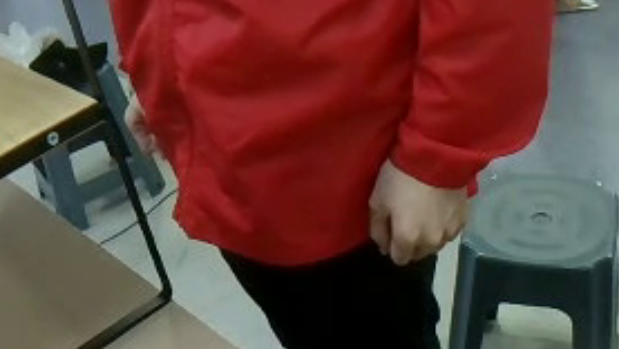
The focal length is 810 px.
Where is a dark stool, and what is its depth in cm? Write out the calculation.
Position in the image: (541, 240)
Endpoints: (455, 305), (615, 319)
Span in pixels = √((615 - 455)² + (319 - 305)²) = 161 px
Real span ≈ 27.3 cm
Depth = focal length · real span / span in pixels = 810 · 27.3 / 161 = 137.3 cm
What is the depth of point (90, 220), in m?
2.326
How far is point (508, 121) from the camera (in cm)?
57.6
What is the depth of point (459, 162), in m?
0.594
